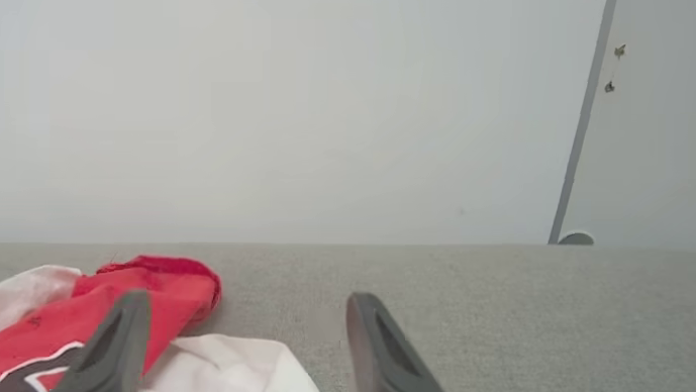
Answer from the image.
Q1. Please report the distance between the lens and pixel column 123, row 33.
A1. 47.3 centimetres.

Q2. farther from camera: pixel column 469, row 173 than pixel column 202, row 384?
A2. Yes.

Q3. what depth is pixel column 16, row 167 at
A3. 51.0 centimetres.

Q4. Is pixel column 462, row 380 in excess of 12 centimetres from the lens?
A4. Yes.

